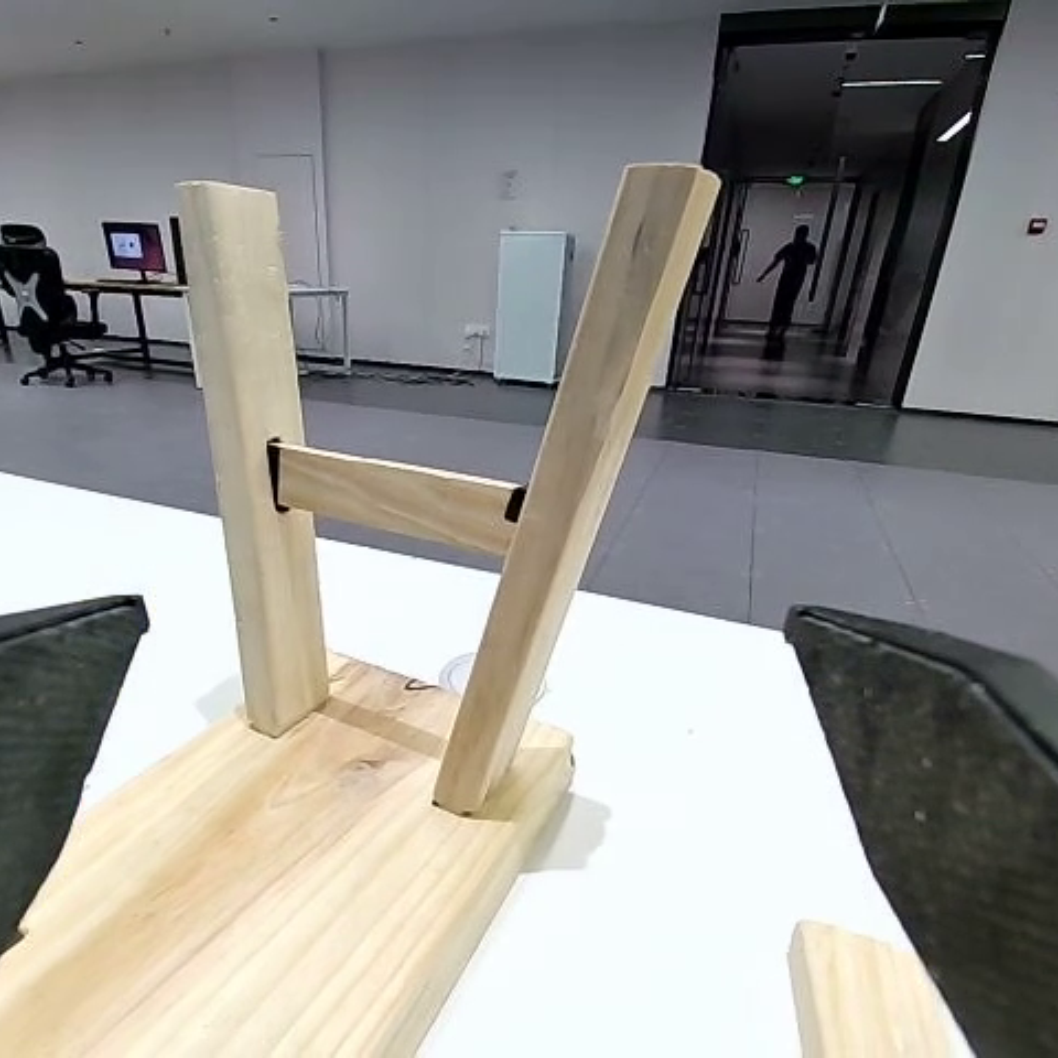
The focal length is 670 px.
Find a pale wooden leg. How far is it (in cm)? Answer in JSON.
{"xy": [666, 199], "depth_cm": 16.8}
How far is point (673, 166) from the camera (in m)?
0.165
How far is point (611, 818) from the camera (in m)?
0.278
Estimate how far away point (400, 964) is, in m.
0.195
